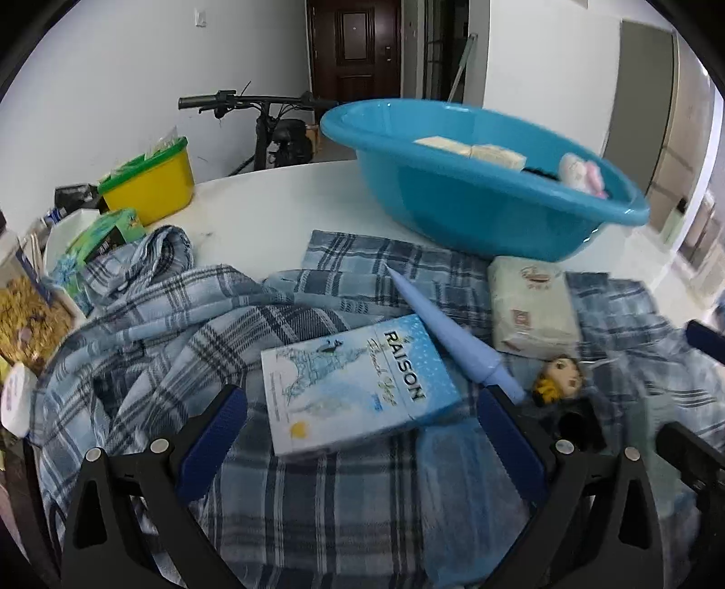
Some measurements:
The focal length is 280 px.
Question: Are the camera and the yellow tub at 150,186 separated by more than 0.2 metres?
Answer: Yes.

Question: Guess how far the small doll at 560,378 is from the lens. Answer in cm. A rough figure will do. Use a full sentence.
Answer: From where the picture was taken, the small doll at 560,378 is about 13 centimetres away.

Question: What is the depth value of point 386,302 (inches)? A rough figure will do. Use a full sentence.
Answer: Point 386,302 lies at roughly 7 inches from the camera.

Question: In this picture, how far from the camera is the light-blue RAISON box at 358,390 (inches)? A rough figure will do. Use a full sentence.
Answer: In this image, the depth of the light-blue RAISON box at 358,390 is roughly 5 inches.

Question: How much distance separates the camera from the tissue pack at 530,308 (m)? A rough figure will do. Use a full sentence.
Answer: Along the camera's viewing axis, the tissue pack at 530,308 is 0.16 metres out.

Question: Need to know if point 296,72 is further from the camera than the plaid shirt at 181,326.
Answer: Yes.

